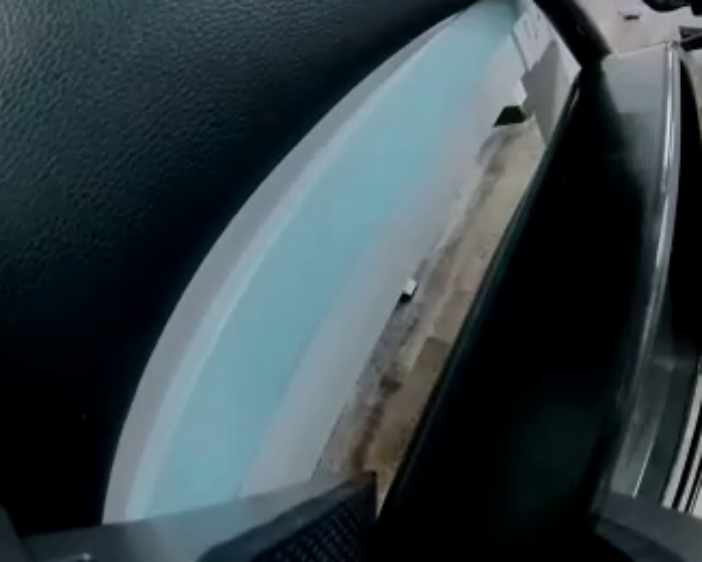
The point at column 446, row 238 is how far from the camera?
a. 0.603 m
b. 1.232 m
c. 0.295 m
b. 1.232 m
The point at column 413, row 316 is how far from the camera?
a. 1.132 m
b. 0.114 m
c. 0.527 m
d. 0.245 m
a. 1.132 m
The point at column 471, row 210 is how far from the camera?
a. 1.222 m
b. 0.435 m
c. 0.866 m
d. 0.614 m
a. 1.222 m
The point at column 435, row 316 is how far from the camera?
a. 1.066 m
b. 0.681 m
a. 1.066 m
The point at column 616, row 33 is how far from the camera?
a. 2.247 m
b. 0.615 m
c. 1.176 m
c. 1.176 m
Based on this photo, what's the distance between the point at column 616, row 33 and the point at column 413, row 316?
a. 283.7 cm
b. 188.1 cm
b. 188.1 cm
